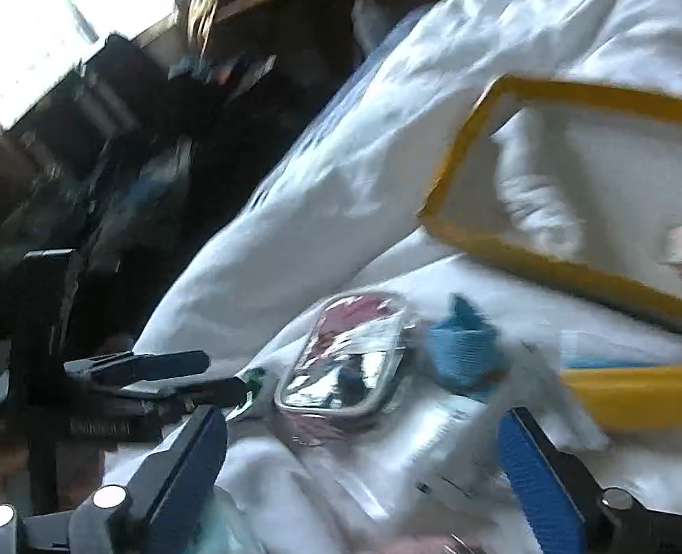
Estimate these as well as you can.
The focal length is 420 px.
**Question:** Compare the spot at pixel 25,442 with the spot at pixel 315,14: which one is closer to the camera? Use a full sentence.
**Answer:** Measured from the camera, the closer of the spot at pixel 25,442 and the spot at pixel 315,14 is the spot at pixel 25,442.

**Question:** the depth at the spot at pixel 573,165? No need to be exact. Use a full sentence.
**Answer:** The camera depth at the spot at pixel 573,165 is 0.3 meters.

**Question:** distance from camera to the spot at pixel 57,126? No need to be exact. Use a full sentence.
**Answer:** The spot at pixel 57,126 is at a depth of 1.3 meters.

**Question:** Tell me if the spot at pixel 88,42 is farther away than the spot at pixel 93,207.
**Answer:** Yes.

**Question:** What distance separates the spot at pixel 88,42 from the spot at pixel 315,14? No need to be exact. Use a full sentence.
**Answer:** The straight-line distance between the spot at pixel 88,42 and the spot at pixel 315,14 is 1.2 meters.

